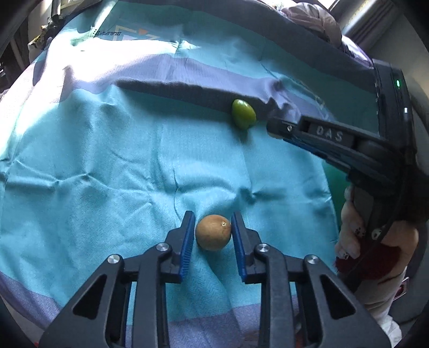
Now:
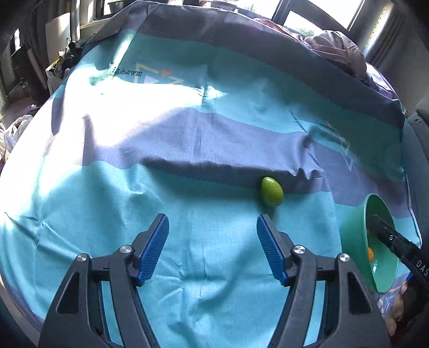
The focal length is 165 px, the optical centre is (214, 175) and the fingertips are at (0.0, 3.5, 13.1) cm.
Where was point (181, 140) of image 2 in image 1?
[154, 72]
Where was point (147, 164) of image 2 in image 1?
[121, 85]
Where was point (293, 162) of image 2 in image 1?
[264, 93]
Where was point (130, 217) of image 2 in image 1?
[99, 123]
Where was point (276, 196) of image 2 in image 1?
[248, 115]
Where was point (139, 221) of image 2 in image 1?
[107, 131]
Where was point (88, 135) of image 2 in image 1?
[67, 78]
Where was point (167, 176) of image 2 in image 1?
[140, 97]
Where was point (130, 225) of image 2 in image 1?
[97, 130]
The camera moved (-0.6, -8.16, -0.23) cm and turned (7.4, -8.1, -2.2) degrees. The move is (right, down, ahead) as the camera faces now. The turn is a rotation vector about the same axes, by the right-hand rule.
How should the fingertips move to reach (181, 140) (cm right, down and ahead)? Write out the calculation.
Same point in image 1: (154, 72)
Lens distortion: too large to triangulate
Depth by eye ≈ 24.1 cm
Right of the camera ≈ -5.1 cm
Down from the camera ≈ -5.2 cm
From the fingertips = (right, down, depth) − fingertips = (-5.1, -5.2, 24.1) − (0.0, 3.5, 13.1) = (-5.1, -8.7, 11.0) cm
Between the fingers? no
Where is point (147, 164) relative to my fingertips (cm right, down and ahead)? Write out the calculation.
Same point in image 1: (121, 85)
Lens distortion: too large to triangulate
Depth by eye ≈ 19.1 cm
Right of the camera ≈ -8.4 cm
Down from the camera ≈ -1.3 cm
From the fingertips = (right, down, depth) − fingertips = (-8.4, -1.3, 19.1) − (0.0, 3.5, 13.1) = (-8.4, -4.8, 6.0) cm
Between the fingers? no
